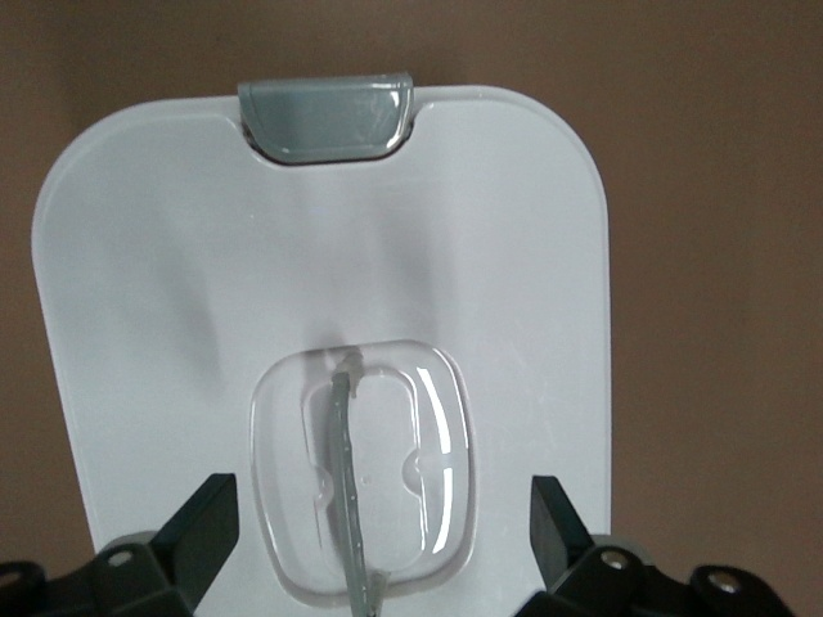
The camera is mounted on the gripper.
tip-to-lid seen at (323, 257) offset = Left by 26 mm; up by 81 mm; forward by 42 mm.
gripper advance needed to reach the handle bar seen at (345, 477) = 51 mm.
